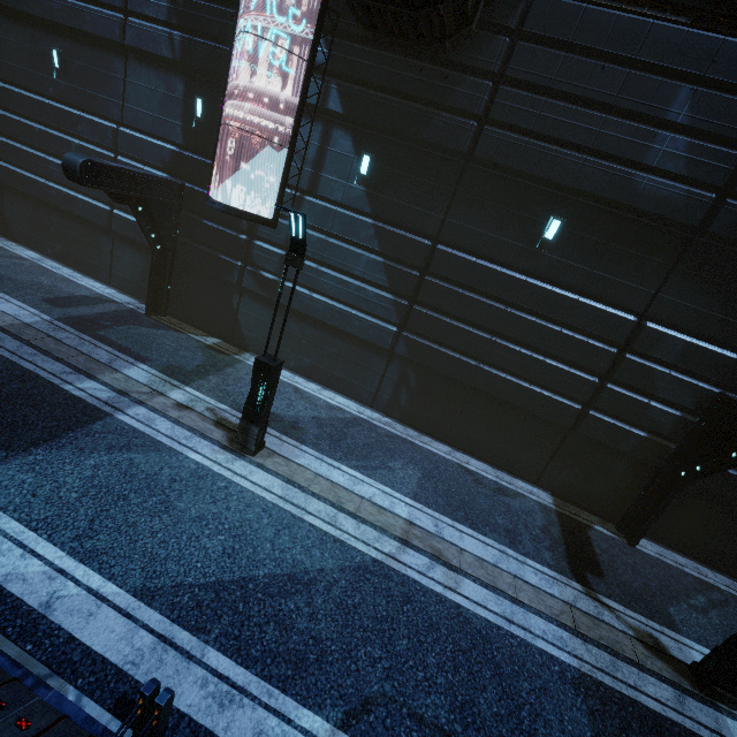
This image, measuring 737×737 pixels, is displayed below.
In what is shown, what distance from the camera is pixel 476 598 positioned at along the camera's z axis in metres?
7.36

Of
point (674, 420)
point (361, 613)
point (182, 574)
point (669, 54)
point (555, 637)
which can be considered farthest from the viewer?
point (674, 420)

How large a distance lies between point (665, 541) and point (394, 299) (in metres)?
11.3

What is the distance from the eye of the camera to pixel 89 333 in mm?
11461

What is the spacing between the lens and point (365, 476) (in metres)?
9.66

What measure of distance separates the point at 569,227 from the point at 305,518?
9.94 metres

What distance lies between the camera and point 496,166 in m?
9.95

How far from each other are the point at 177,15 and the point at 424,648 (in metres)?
17.7

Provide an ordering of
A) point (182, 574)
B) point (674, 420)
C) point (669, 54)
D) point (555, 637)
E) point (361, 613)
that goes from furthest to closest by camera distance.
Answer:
point (674, 420), point (669, 54), point (555, 637), point (361, 613), point (182, 574)

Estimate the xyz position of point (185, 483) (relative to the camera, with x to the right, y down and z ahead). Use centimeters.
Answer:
(-374, 235, 754)

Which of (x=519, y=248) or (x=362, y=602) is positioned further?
(x=519, y=248)

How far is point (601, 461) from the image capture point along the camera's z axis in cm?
1132

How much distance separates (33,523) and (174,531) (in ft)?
6.69

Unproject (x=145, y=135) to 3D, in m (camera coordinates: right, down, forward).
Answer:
(-7.96, -8.34, 13.17)

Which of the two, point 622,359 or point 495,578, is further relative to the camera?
point 622,359

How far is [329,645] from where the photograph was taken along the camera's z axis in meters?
5.68

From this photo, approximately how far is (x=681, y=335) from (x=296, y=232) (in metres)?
10.1

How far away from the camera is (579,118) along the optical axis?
9.09 m

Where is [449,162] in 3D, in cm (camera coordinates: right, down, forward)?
(229, -579, 1038)

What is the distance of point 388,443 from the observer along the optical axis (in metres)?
11.5

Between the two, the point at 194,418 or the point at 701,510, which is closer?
the point at 194,418

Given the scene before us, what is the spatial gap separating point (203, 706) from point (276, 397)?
7896 mm

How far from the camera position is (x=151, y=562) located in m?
5.91
